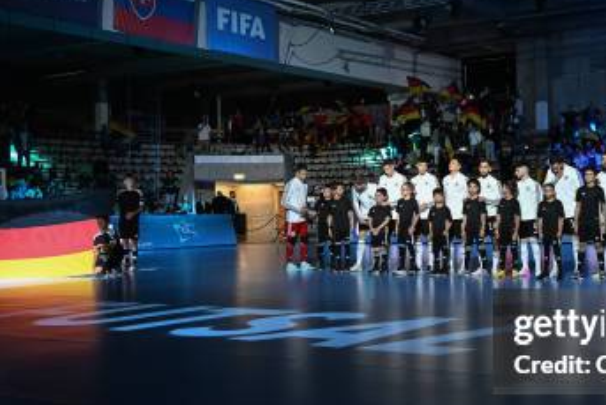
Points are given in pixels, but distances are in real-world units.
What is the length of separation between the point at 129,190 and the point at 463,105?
1624 centimetres

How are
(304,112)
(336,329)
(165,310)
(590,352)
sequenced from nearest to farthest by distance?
(590,352), (336,329), (165,310), (304,112)

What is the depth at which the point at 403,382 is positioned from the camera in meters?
5.03

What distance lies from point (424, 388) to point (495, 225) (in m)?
9.48

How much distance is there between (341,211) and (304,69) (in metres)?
10.5

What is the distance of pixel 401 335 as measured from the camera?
7.06 metres

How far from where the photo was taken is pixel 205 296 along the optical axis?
11.3 m

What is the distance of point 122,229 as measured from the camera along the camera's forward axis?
16744 millimetres

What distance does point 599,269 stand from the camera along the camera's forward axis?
12.4m

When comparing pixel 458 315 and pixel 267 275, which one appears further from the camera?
pixel 267 275

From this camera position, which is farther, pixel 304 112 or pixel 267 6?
pixel 304 112

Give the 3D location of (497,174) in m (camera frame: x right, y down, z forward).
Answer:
(6.81, -1.00, 27.97)

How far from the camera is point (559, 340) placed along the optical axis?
18.0 feet

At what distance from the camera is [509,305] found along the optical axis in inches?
363

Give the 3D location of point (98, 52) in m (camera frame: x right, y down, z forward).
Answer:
(-6.14, -4.53, 25.56)

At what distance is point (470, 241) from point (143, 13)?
10666 mm

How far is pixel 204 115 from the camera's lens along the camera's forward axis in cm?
3616

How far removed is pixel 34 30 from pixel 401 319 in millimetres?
16901

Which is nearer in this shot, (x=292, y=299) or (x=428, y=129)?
(x=292, y=299)

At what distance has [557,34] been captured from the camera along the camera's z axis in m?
29.2

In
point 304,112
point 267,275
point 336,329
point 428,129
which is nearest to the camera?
point 336,329

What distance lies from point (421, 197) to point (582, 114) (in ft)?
47.2

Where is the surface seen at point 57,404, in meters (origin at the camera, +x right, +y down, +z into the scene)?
(-1.40, 1.16, 4.84)
